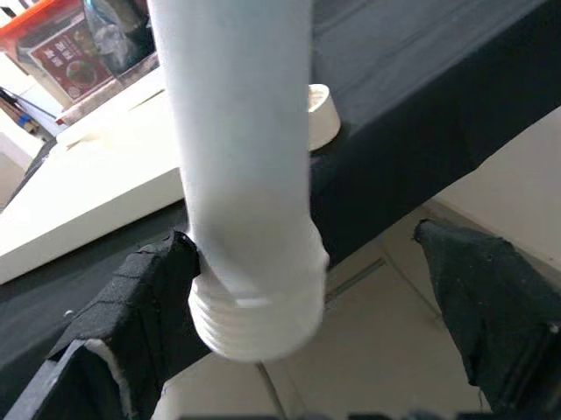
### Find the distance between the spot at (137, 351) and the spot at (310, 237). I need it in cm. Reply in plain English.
Measured point to point, the spot at (137, 351) and the spot at (310, 237) are 5.3 centimeters apart.

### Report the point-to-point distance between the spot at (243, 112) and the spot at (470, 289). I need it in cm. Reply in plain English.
The Euclidean distance from the spot at (243, 112) to the spot at (470, 289) measures 6.3 centimeters.

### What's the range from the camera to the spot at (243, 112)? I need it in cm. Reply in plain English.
The distance from the camera to the spot at (243, 112) is 7.3 centimeters.

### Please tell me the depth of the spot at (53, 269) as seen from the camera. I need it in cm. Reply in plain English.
Along the camera's viewing axis, the spot at (53, 269) is 27.7 centimeters out.

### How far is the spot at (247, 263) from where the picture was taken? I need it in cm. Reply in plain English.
In this image, the depth of the spot at (247, 263) is roughly 9.4 centimeters.

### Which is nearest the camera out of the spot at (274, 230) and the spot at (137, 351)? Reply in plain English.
Comparing the spot at (274, 230) and the spot at (137, 351), the smaller distance from the camera belongs to the spot at (137, 351).

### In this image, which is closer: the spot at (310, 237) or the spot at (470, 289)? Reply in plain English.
Weighing the spot at (310, 237) against the spot at (470, 289) for camera distance, the nearer is the spot at (470, 289).

